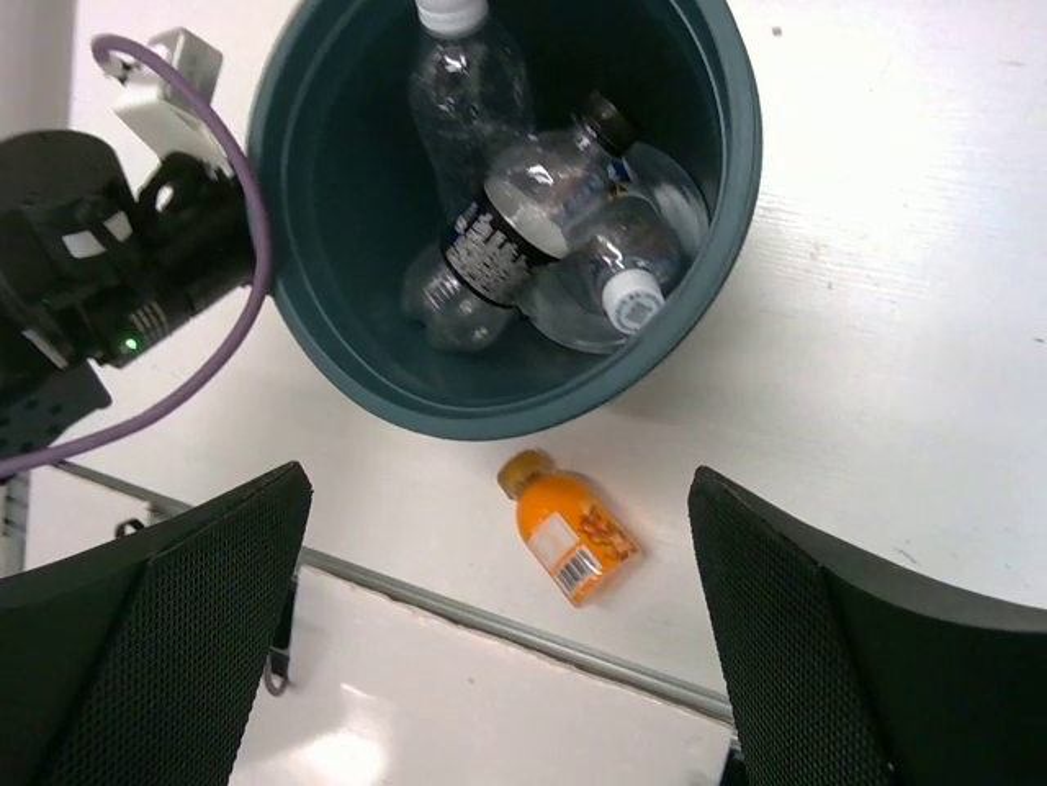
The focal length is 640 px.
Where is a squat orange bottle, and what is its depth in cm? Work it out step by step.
Location: (568, 531)
Edges: (511, 460), (609, 580)
Size in pixels = sqrt((609 - 511)^2 + (580 - 460)^2) = 155 px
Real size: about 11.8 cm
Distance = focal length * real size / size in pixels = 640 * 11.8 / 155 = 48.7 cm
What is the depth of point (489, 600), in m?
0.554
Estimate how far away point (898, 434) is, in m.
0.431
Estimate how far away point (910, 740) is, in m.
0.065
